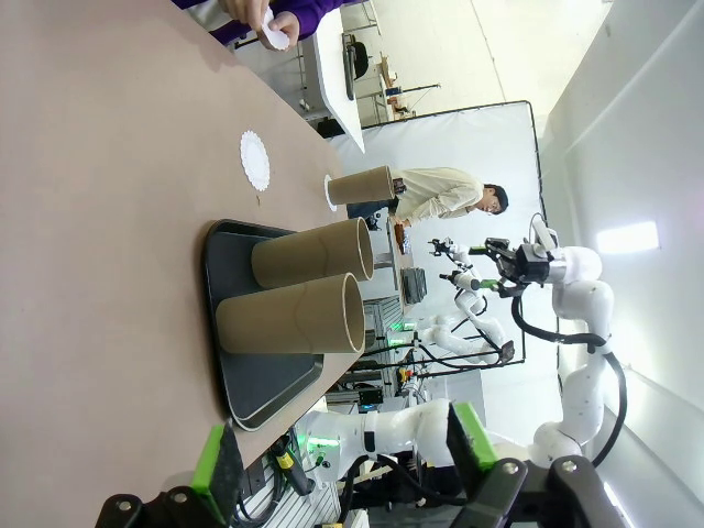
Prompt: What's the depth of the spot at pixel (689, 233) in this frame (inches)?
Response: 68.0 in

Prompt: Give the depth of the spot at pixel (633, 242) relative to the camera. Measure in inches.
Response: 96.1 in

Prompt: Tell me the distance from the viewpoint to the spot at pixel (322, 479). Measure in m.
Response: 0.890 m

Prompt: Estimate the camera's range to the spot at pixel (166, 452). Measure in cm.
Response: 31.7 cm

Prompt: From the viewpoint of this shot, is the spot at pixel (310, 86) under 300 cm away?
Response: yep

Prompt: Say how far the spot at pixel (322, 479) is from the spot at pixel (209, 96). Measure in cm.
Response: 85.7 cm

